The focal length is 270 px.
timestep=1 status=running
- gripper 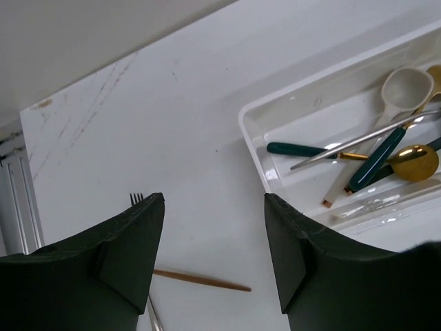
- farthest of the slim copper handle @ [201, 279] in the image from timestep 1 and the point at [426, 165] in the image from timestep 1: The slim copper handle @ [201, 279] in the image from timestep 1
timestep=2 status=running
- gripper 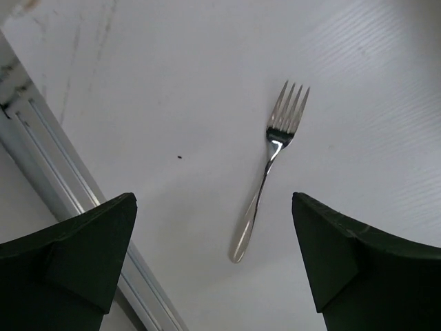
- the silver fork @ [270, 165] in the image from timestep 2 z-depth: 10.2 inches
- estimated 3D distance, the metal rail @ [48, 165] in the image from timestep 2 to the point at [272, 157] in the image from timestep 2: 11.4 inches
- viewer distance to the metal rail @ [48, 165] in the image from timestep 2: 13.7 inches
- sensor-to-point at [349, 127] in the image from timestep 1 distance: 12.7 inches
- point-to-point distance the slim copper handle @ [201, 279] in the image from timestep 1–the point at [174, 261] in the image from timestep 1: 1.7 inches
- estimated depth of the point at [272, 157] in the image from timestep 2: 10.1 inches
